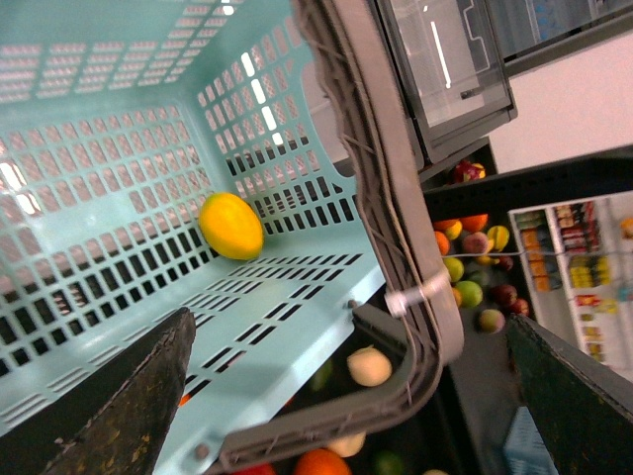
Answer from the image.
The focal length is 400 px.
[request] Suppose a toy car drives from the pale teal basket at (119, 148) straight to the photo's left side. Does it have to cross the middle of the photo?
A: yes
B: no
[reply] B
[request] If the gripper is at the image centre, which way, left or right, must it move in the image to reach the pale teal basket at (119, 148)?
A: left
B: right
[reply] A
